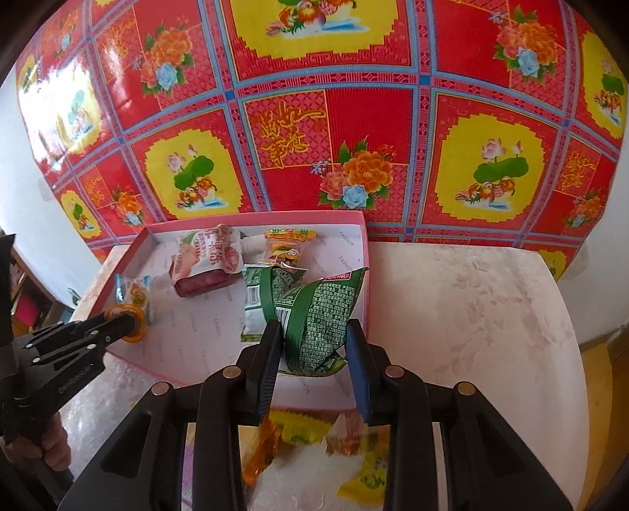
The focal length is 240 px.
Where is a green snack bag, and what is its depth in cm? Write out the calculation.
Pixel: (315, 311)
Opposite edges: (320, 280), (337, 371)
Span in pixels = √((337 − 320)² + (371 − 280)²) = 93 px
True span ≈ 4.7 cm
Depth = focal length × true span / span in pixels = 240 × 4.7 / 93 = 12.1 cm
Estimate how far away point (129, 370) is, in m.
0.163
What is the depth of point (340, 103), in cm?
14.9
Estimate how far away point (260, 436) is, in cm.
10.4
